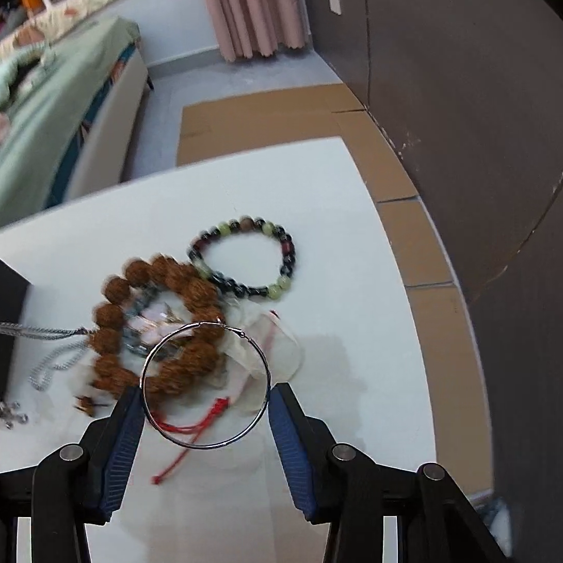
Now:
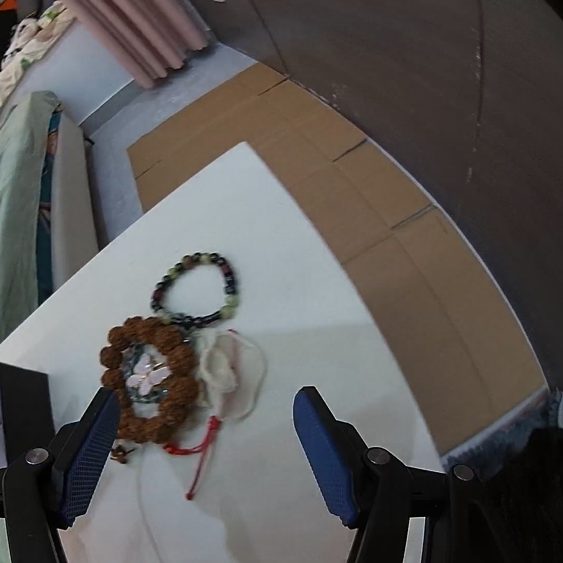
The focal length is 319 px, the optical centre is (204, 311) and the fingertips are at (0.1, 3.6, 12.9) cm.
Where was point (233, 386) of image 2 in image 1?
[261, 373]
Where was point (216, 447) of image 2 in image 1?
[210, 434]
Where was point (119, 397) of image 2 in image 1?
[112, 340]
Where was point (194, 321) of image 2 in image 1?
[235, 287]
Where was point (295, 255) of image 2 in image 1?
[363, 264]
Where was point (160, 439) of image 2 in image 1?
[149, 405]
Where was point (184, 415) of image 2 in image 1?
[187, 387]
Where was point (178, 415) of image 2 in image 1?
[183, 385]
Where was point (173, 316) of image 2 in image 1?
[213, 273]
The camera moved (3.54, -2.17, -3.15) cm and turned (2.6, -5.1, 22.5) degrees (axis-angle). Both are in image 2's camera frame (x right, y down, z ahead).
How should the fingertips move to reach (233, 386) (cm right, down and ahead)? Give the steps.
In image 1: (261, 373)
Lens distortion: small
Without the rotation = (261, 373) rotated by (-2.6, 5.1, -22.5) degrees = (314, 356)
Shift in x = 314 - 233 = 81 px
Pixels from centre = 314 - 204 = 110 px
Depth = (focal length * move right - pixels from centre * move ahead) / shift = (319 * 3.54 - 110 * (-3.15)) / 81 = (1129.26 - (-346.5)) / 81 = 1475.76 / 81 = 18.2 cm
Right of the camera = (x - centre x) * depth / focal length = (233 - 204) * 18.2 / 319 = 1.7 cm
Down from the camera = (y - centre y) * depth / focal length = (386 - 311) * 18.2 / 319 = 4.3 cm
Offset = (right, down, depth) - fingertips = (1.7, 4.3, 18.2) - (0.1, 3.6, 12.9) = (1.6, 0.7, 5.3) cm
Would the fingertips close on that exact spot? no
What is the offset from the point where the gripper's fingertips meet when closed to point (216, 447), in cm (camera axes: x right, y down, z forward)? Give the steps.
In image 1: (210, 434)
Lens distortion: small
Without the rotation = (210, 434) rotated by (-2.6, 5.1, -22.5) degrees = (289, 435)
Shift in x = 289 - 216 = 73 px
Pixels from centre = 289 - 204 = 85 px
Depth = (focal length * move right - pixels from centre * move ahead) / shift = (319 * 3.54 - 85 * (-3.15)) / 73 = (1129.26 - (-267.75)) / 73 = 1397.01 / 73 = 19.1 cm
Right of the camera ~ 0.8 cm
Down from the camera ~ 8.7 cm
Offset = (right, down, depth) - fingertips = (0.8, 8.7, 19.1) - (0.1, 3.6, 12.9) = (0.7, 5.1, 6.2) cm
Would the fingertips close on that exact spot? no
